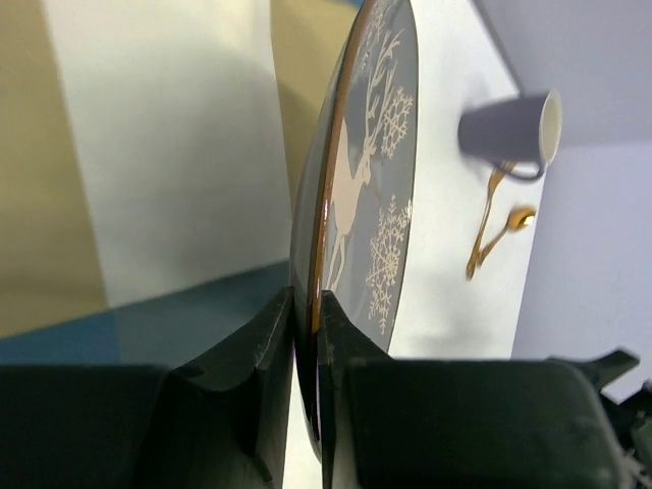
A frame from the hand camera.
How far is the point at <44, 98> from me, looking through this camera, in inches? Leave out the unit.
7.1
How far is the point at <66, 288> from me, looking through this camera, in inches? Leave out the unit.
7.7
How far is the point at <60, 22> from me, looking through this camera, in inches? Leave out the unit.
7.0
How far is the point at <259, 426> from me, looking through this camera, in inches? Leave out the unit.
2.8
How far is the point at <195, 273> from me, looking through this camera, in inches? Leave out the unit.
9.6
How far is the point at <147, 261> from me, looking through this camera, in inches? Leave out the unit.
8.8
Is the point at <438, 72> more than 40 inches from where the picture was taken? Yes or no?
No
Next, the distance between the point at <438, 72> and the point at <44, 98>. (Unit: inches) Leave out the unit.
15.9
